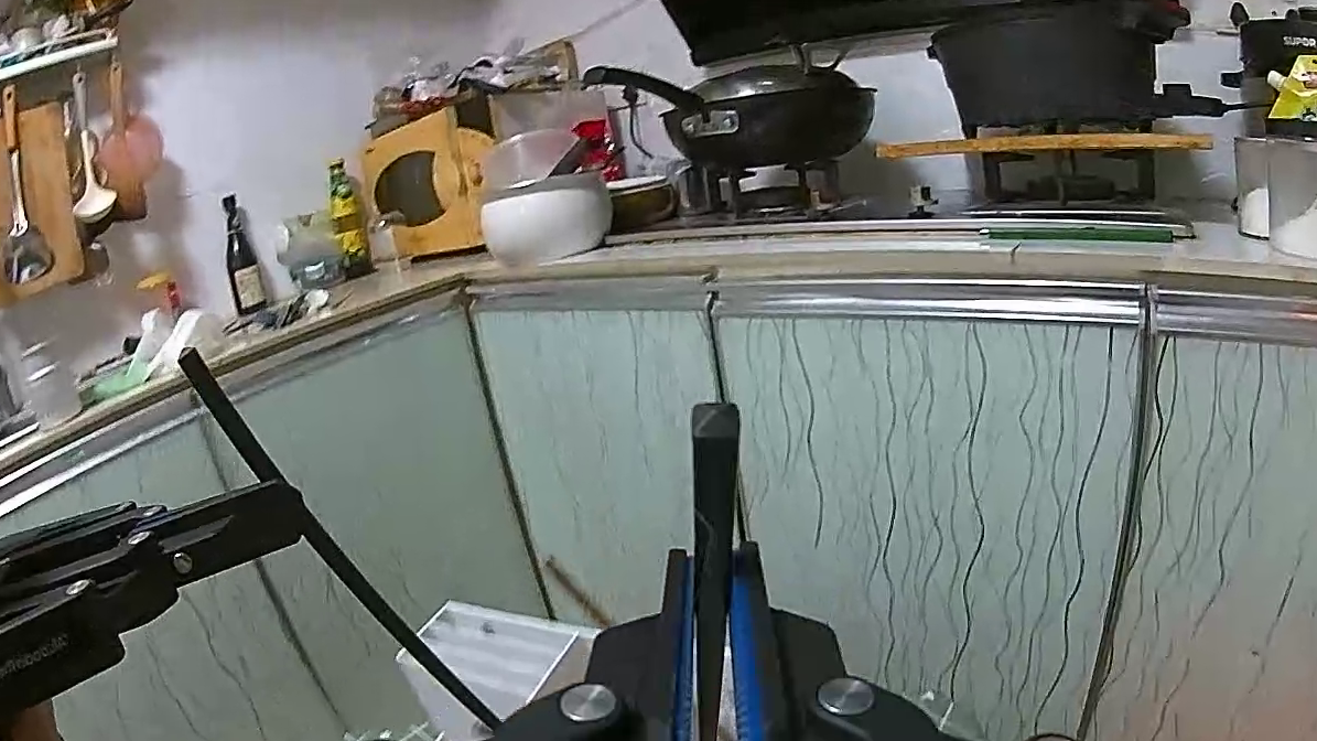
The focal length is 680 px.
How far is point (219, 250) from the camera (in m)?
1.094
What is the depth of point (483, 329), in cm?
99.5
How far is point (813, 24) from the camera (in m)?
1.047
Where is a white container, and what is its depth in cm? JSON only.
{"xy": [554, 218], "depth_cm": 86.2}
